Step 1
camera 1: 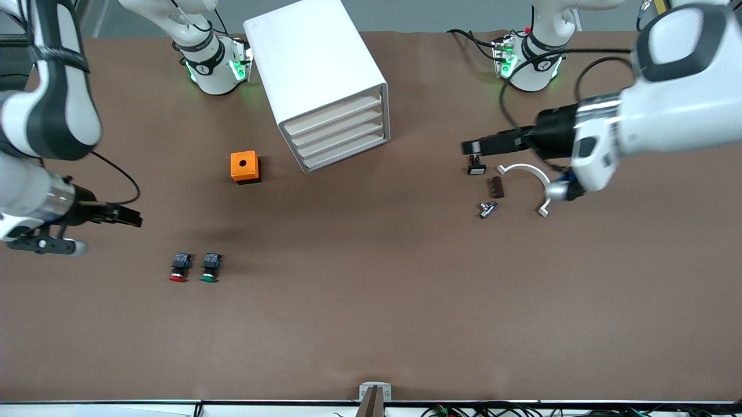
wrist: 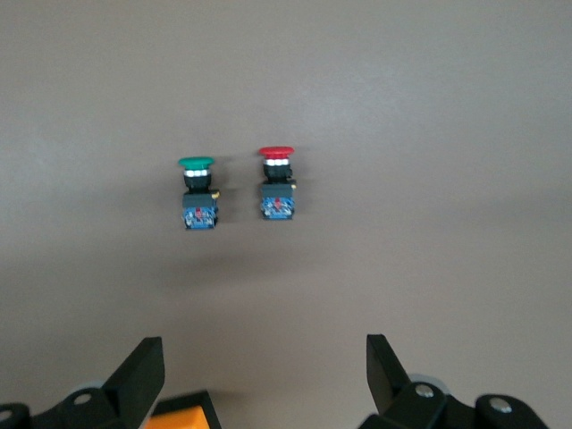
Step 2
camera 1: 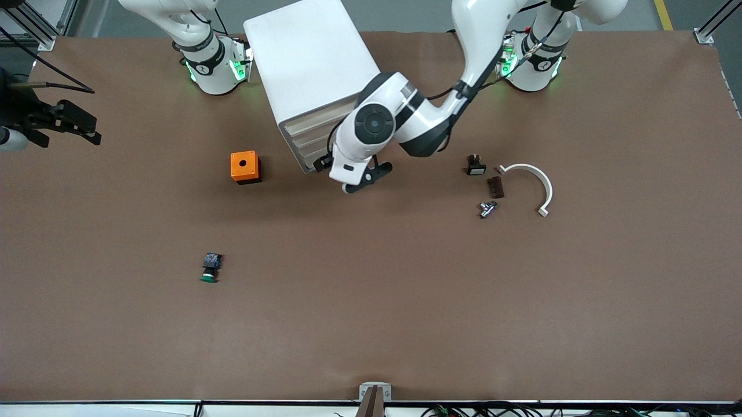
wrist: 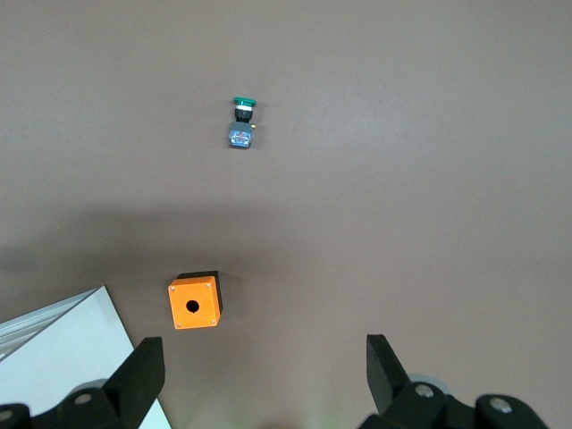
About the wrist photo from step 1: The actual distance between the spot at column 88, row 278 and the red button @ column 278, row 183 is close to 27 cm.
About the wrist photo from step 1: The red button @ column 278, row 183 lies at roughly 38 cm from the camera.
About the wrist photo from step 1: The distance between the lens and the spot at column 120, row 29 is 36 cm.
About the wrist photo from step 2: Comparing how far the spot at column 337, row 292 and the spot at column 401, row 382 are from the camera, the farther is the spot at column 337, row 292.
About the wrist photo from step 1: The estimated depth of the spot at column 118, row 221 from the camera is 41 cm.
